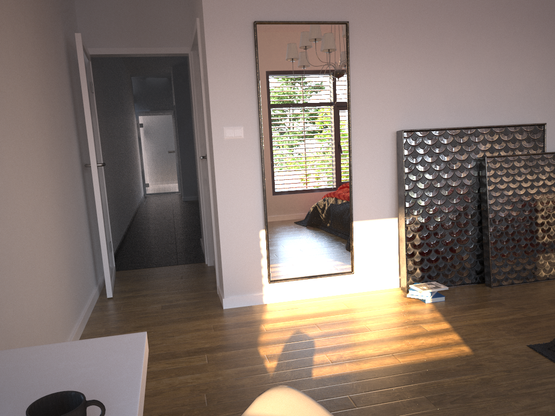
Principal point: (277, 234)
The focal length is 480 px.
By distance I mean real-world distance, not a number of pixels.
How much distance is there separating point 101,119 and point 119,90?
2.99m

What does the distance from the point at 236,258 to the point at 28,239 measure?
5.02 ft

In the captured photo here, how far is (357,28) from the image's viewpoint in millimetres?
3445

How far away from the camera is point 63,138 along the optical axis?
331 centimetres

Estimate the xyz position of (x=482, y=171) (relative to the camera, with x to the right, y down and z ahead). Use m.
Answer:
(1.58, -0.49, 3.71)

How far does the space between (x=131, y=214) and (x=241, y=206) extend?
5.25 metres

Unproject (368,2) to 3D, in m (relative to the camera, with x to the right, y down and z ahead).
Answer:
(0.65, -1.65, 3.43)

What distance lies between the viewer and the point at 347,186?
362cm

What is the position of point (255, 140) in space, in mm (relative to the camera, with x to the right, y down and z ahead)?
(-160, -673, 3419)

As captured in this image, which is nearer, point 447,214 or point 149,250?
point 447,214

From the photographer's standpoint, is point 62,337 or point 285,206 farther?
point 285,206

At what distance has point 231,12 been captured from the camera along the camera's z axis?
3.24m

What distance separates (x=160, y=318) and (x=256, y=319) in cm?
70

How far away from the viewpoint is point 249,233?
3529 mm

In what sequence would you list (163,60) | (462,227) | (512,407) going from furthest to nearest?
1. (163,60)
2. (462,227)
3. (512,407)

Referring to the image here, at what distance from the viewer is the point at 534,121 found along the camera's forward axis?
3894 millimetres

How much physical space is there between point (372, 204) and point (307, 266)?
27.4 inches

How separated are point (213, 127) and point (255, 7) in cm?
85

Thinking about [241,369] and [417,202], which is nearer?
[241,369]

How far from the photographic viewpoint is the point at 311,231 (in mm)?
3618

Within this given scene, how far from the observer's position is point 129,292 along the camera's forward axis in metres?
4.11

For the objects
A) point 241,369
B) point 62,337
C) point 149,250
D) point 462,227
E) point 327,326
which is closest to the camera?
point 241,369

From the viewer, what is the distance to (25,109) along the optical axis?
245cm
